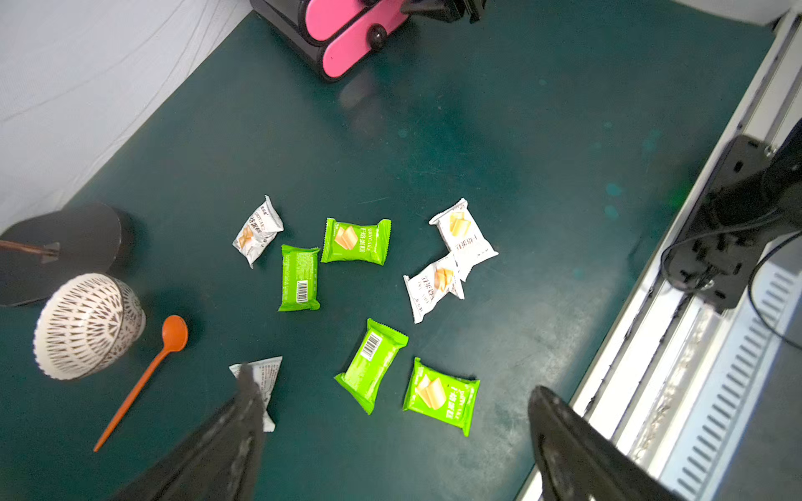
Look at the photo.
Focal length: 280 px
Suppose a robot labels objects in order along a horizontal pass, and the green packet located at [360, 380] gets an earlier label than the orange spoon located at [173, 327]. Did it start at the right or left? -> right
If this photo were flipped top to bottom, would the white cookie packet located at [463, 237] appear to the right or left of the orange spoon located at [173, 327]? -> right
